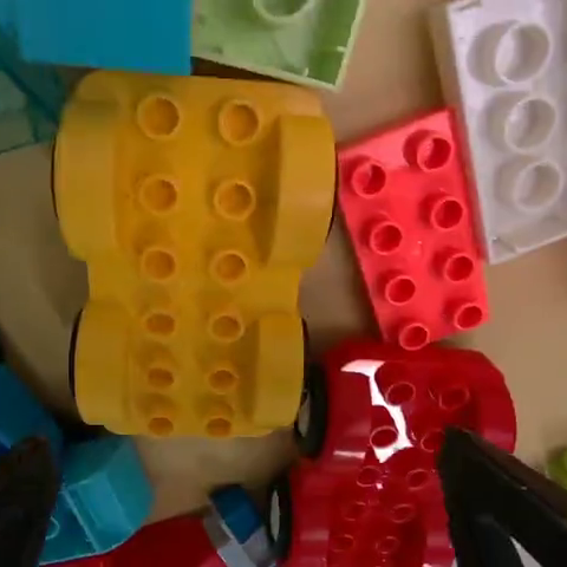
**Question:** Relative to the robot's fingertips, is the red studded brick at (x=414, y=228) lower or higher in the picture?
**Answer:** Higher.

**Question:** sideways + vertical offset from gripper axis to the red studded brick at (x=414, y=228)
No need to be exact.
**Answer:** 44 mm right, 33 mm up.

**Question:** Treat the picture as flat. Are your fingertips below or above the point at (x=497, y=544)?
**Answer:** Above.

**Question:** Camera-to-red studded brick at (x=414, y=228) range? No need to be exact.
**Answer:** 122 mm.

